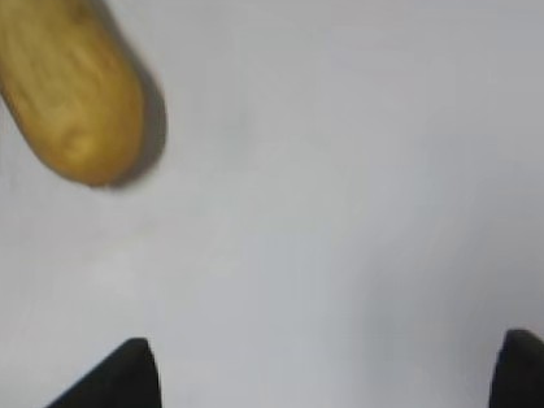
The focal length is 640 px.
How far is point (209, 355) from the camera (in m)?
0.362
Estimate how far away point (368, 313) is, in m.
0.367
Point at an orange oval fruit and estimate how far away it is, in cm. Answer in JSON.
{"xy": [62, 77], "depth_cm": 30.3}
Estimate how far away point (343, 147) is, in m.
0.364
